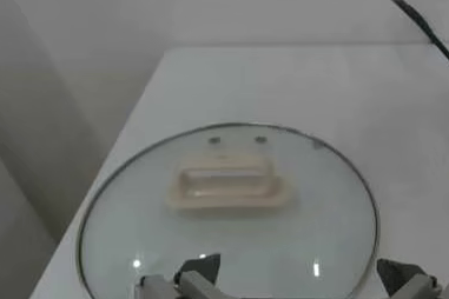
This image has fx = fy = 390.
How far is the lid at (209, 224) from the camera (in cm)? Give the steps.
True span ~ 28.0 cm
Edge pixels: (76, 248), (371, 195)
Span in pixels = sqrt((371 - 76)**2 + (248 - 195)**2) = 300 px
Depth = focal length * true span / span in pixels = 390 * 28.0 / 300 = 36.4 cm
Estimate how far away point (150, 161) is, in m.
0.424
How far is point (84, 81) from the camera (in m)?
0.689
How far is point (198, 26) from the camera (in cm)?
62.3
